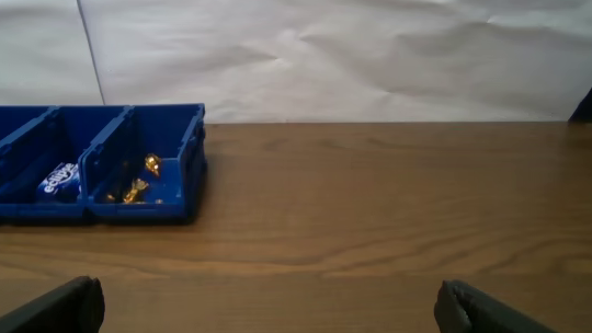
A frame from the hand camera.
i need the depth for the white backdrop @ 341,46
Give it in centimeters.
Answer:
53.4 centimeters
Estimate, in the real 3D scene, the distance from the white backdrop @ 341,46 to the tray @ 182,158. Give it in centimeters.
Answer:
30.6 centimeters
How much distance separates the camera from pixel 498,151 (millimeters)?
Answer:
542 millimeters
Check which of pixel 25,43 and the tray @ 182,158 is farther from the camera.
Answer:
pixel 25,43
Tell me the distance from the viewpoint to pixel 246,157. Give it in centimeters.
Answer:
50.6 centimeters
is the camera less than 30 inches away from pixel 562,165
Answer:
yep
